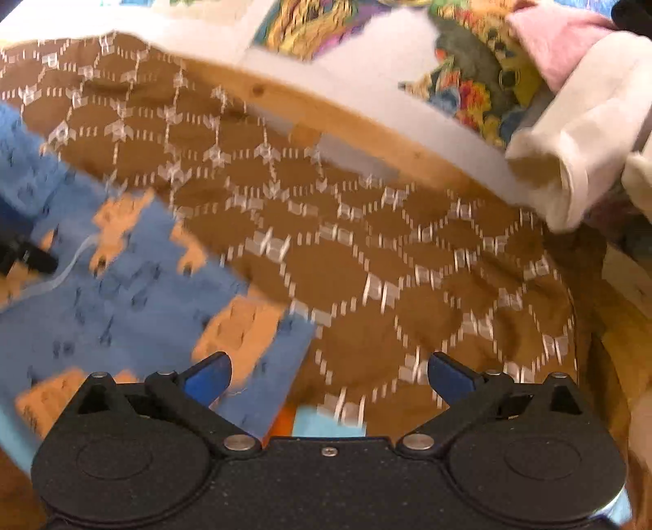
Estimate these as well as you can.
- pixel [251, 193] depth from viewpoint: 35.5cm.
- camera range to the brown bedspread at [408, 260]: 31.2cm.
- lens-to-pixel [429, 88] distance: 45.1cm.
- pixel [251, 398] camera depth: 16.0cm.
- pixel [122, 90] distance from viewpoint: 28.0cm.
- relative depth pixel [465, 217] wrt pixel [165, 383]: 29.1cm.
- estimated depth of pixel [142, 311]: 16.9cm.
